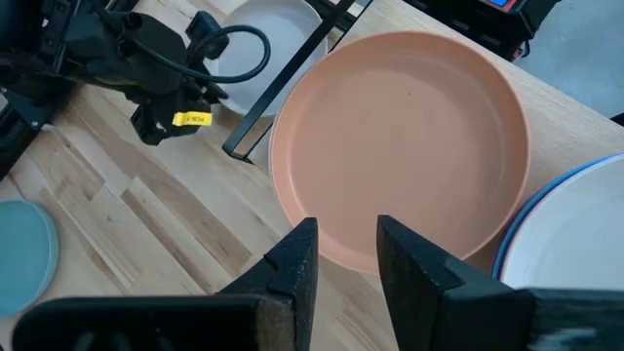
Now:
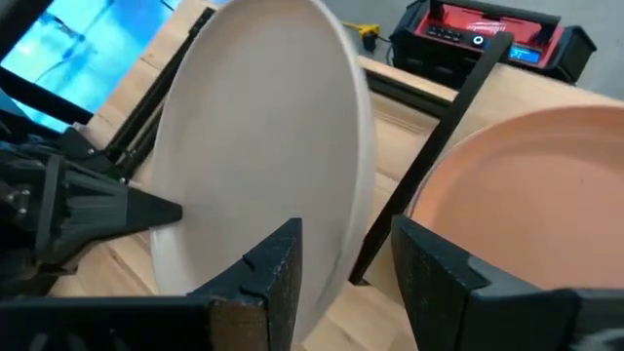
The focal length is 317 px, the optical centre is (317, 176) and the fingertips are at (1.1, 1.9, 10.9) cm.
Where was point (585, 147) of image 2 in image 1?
[419, 67]
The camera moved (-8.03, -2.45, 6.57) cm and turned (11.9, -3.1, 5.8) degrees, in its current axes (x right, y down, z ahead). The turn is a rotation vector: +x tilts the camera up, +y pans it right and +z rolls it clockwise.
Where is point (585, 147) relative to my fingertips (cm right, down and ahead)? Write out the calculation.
In image 1: (419, 67)
Lens distortion: small
Corrected for the turn = (419, 67) rotated by (-11.9, 3.1, -5.8) degrees = (425, 125)
Parallax in x = 425 - 585 = -160 px
Pixels from centre = 425 - 317 = 108 px
Depth = (focal length * move right - pixels from centre * move ahead) / parallax = (317 * (-8.03) - 108 * 6.57) / (-160) = (-2545.51 - 709.56) / (-160) = -3255.07 / (-160) = 20.3 cm
Right of the camera ~ 17.4 cm
Down from the camera ~ -1.9 cm
Offset = (right, down, depth) - fingertips = (17.4, -1.9, 20.3) - (1.1, 1.9, 10.9) = (16.3, -3.8, 9.4) cm
Between the fingers? no
